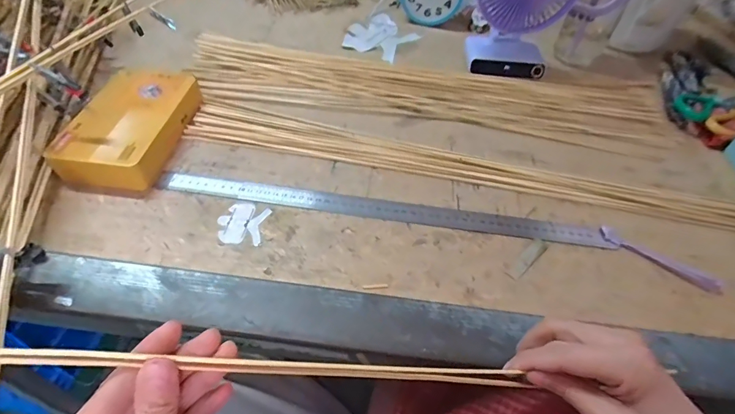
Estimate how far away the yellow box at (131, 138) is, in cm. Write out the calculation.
Opposite edges: (186, 73), (79, 184)
Physical span ≈ 19.2 cm
Span in pixels = √((186 - 79)² + (184 - 73)²) = 154 px
Focal length ≈ 400 px
Distance from the camera = focal length × physical span / span in pixels = 400 × 19.2 / 154 = 49.9 cm
